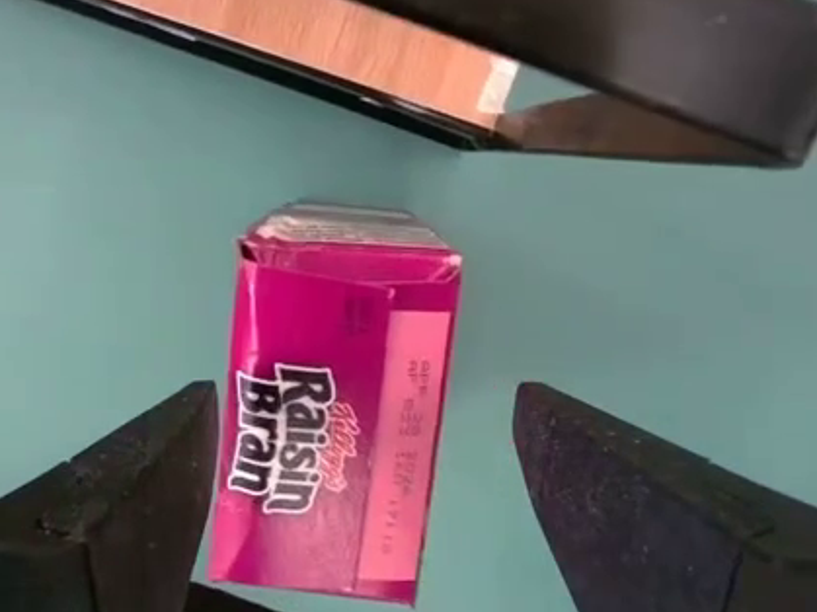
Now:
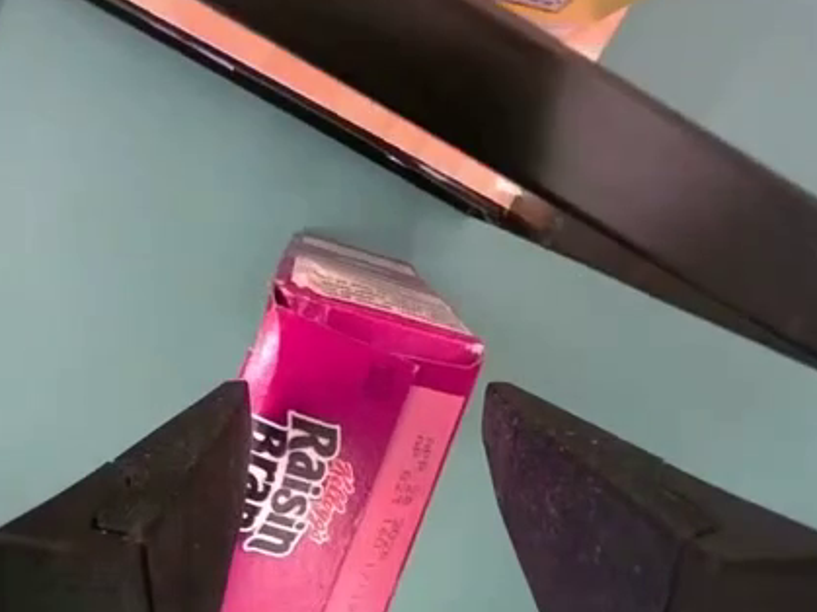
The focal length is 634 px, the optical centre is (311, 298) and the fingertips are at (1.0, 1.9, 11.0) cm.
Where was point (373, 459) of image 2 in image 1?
[371, 395]
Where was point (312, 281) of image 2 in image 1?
[280, 231]
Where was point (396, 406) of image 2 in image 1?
[382, 336]
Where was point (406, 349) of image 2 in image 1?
[380, 276]
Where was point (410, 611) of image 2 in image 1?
[448, 539]
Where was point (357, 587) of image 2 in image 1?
[387, 527]
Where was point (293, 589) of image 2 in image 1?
[323, 543]
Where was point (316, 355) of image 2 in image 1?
[292, 302]
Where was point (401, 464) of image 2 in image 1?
[400, 394]
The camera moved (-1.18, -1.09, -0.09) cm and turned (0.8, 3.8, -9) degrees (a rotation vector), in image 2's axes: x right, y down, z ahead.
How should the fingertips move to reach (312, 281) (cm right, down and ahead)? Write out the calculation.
Same point in image 1: (280, 231)
Lens distortion: small
Corrected for the turn = (280, 231) rotated by (-0.8, -3.8, 9) degrees = (248, 232)
Shift in x = 248 - 312 = -64 px
Pixels from centre = 248 - 311 = -63 px
Depth = (focal length * move right - pixels from centre * move ahead) / shift = (634 * (-1.18) - (-63) * (-0.09)) / (-64) = (-748.12 - 5.67) / (-64) = -753.79 / (-64) = 11.8 cm
Right of the camera = (x - centre x) * depth / focal length = (312 - 311) * 11.8 / 634 = 0.0 cm
Down from the camera = (y - centre y) * depth / focal length = (281 - 298) * 11.8 / 634 = -0.3 cm
Offset = (right, down, depth) - fingertips = (0.0, -0.3, 11.8) - (1.0, 1.9, 11.0) = (-1.0, -2.2, 0.8) cm
Between the fingers? no
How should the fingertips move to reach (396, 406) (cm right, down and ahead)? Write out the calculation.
Same point in image 1: (382, 336)
Lens distortion: small
Corrected for the turn = (382, 336) rotated by (-0.8, -3.8, 9) degrees = (332, 352)
Shift in x = 332 - 396 = -64 px
Pixels from centre = 332 - 311 = 21 px
Depth = (focal length * move right - pixels from centre * move ahead) / shift = (634 * (-1.18) - 21 * (-0.09)) / (-64) = (-748.12 - (-1.89)) / (-64) = -746.23 / (-64) = 11.7 cm
Right of the camera = (x - centre x) * depth / focal length = (396 - 311) * 11.7 / 634 = 1.6 cm
Down from the camera = (y - centre y) * depth / focal length = (406 - 298) * 11.7 / 634 = 2.0 cm
Offset = (right, down, depth) - fingertips = (1.6, 2.0, 11.7) - (1.0, 1.9, 11.0) = (0.6, 0.1, 0.7) cm
Between the fingers? maybe
